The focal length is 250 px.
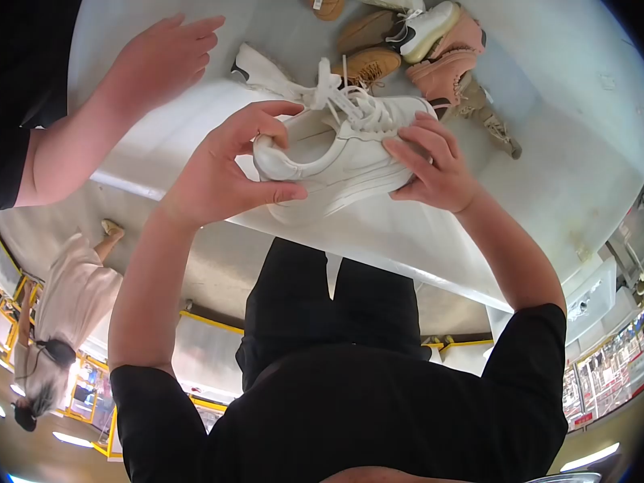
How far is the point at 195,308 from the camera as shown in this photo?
2057 mm

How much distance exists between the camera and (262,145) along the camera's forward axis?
0.198m

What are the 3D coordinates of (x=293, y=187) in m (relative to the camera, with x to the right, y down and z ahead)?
(-0.026, -0.049, 0.222)

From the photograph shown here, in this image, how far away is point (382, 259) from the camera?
0.424 metres

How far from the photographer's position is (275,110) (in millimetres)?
219

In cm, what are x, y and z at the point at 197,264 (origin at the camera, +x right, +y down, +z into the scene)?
(-94.9, 16.7, 170.6)

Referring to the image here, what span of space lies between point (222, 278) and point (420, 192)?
1776 mm

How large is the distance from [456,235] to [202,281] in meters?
1.878

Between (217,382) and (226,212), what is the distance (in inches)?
90.91

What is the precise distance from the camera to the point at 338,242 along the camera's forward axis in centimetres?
40.6

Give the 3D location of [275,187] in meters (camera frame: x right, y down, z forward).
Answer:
(-0.042, -0.050, 0.218)

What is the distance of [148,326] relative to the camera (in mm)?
222

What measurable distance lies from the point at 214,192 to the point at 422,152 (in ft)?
0.770

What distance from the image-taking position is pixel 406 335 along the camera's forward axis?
0.507m

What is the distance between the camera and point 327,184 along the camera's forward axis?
25.4 centimetres

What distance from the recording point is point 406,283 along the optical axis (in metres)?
0.566
